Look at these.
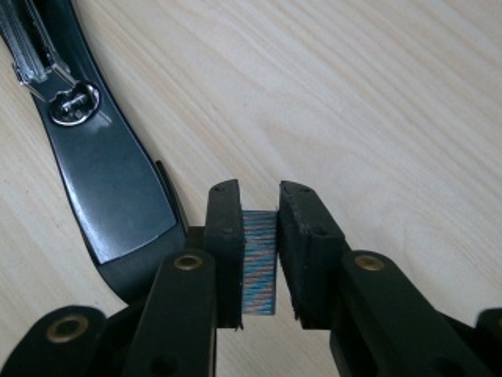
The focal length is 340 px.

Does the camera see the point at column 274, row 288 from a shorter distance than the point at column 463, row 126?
yes
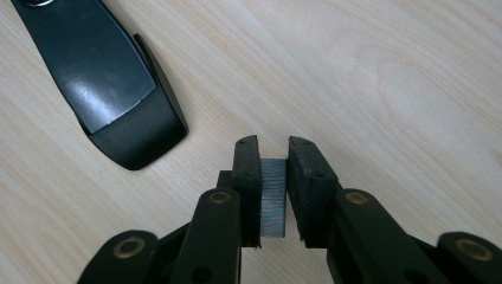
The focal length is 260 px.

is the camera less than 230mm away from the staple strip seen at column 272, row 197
yes
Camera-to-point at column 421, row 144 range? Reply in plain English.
In camera coordinates, the point at column 421, row 144 has a depth of 128mm.
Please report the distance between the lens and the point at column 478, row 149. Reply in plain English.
Along the camera's viewing axis, the point at column 478, row 149 is 125mm out.
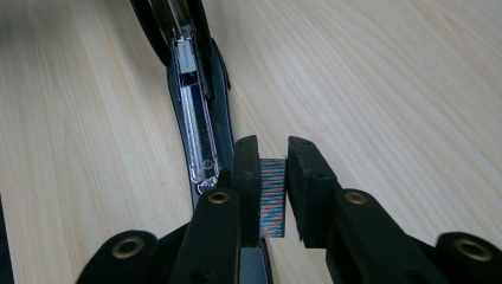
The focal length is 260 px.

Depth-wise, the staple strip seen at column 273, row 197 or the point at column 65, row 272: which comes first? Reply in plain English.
Between the point at column 65, row 272 and the staple strip seen at column 273, row 197, the nearer to the camera turns out to be the staple strip seen at column 273, row 197.
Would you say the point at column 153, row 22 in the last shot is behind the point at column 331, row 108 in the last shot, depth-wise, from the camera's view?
no
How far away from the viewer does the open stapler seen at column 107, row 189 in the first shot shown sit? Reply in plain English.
Seen from the camera, the open stapler seen at column 107, row 189 in the first shot shown lies at a depth of 163mm.
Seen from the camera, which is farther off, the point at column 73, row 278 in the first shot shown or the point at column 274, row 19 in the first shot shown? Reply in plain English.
Between the point at column 274, row 19 in the first shot shown and the point at column 73, row 278 in the first shot shown, the one that lies farther from the camera is the point at column 274, row 19 in the first shot shown.
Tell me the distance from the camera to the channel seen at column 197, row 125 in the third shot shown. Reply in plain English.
From the lens, the channel seen at column 197, row 125 in the third shot shown is about 182mm away.
